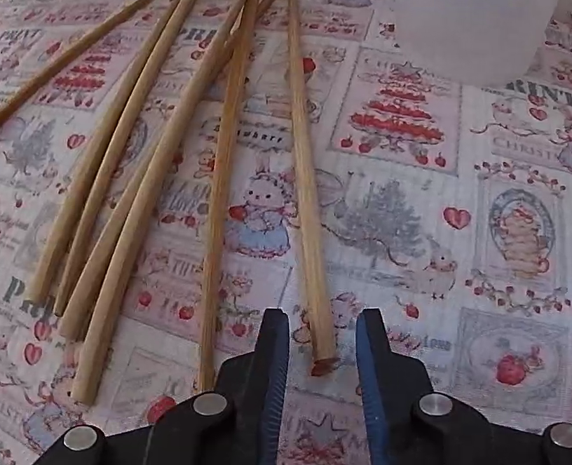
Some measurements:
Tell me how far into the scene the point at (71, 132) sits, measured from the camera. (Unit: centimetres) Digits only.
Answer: 19.5
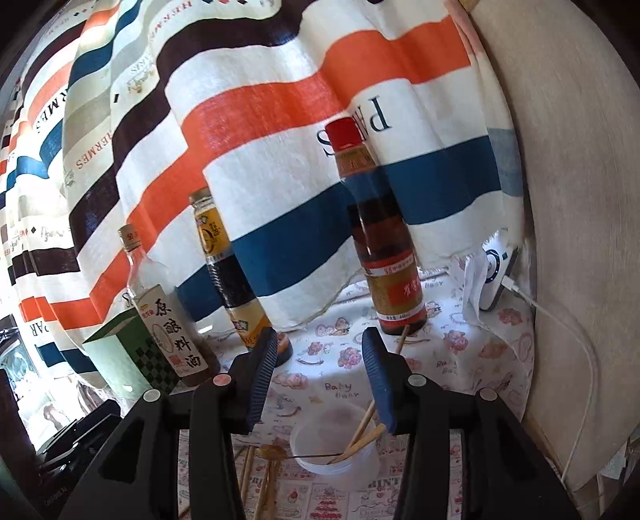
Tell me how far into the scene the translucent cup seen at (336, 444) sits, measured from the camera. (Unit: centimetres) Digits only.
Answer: 25.7
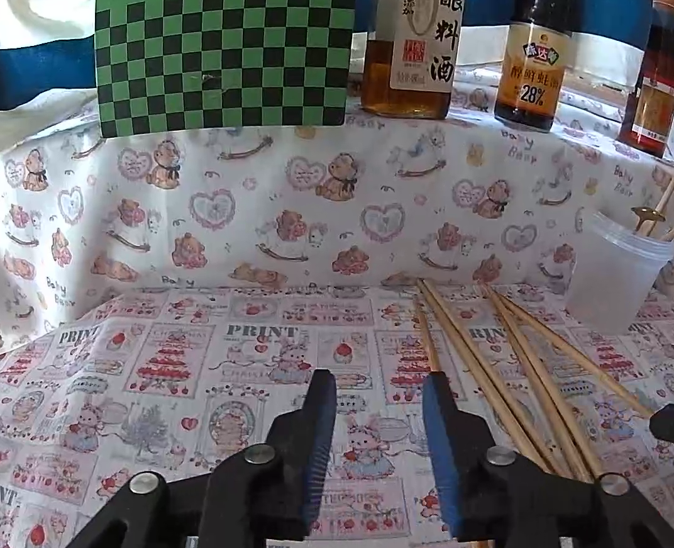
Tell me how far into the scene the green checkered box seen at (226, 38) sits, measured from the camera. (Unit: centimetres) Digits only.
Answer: 20.1
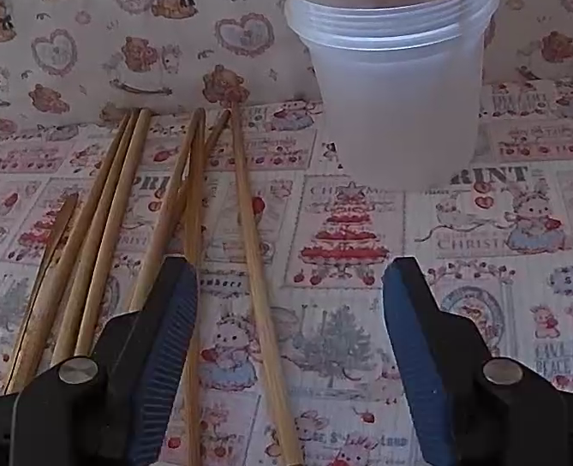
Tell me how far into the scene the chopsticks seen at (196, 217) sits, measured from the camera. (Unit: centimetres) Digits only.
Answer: 27.3
